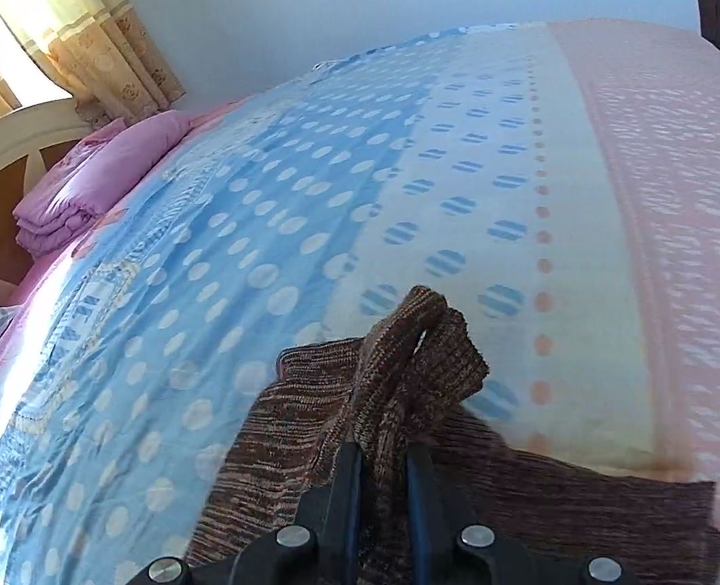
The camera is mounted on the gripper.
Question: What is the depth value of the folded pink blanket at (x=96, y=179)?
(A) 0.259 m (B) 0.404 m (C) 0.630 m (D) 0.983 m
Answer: D

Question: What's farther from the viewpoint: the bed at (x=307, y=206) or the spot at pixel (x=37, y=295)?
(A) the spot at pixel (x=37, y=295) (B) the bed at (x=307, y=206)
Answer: A

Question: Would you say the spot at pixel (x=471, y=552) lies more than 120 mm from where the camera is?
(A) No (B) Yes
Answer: A

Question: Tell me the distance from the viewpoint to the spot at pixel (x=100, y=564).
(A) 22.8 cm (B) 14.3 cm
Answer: A

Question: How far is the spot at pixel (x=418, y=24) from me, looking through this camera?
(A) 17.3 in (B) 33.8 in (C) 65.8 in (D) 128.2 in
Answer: C

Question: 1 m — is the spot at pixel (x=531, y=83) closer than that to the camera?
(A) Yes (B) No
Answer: A

